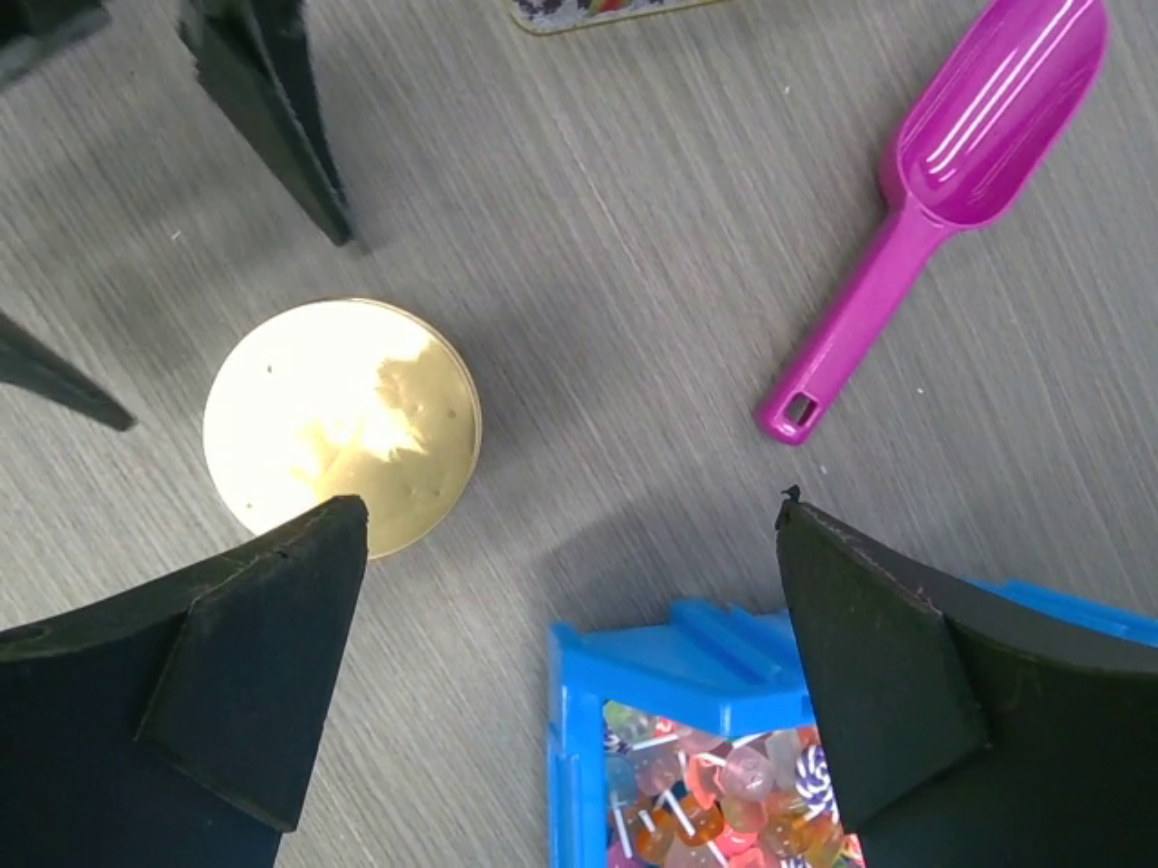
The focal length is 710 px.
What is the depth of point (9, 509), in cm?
25.5
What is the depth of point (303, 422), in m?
0.213
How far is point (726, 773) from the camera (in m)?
0.300
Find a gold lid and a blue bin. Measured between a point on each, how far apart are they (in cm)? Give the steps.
Gold lid: at (344, 396), depth ≈ 21.6 cm
Blue bin: at (717, 669), depth ≈ 23.4 cm
Difference across the image ≈ 14.7 cm
Depth difference = 23.4 - 21.6 = 1.8 cm
Distance = √(difference across the image² + depth difference²) = √(14.7² + 1.8²) = 14.8 cm
